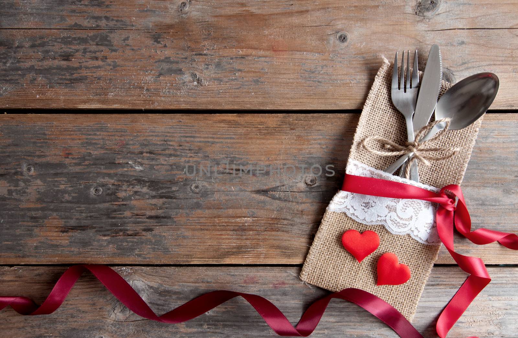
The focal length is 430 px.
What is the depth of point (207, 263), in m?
0.437
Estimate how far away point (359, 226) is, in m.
0.422
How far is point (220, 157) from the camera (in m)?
0.438
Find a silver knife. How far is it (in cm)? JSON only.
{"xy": [427, 97], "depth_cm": 41.1}
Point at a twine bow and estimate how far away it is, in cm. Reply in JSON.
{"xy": [415, 146], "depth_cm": 40.5}
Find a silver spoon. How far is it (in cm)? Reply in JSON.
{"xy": [460, 107], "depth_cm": 40.3}
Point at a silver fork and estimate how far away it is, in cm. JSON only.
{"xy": [405, 93], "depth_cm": 42.1}
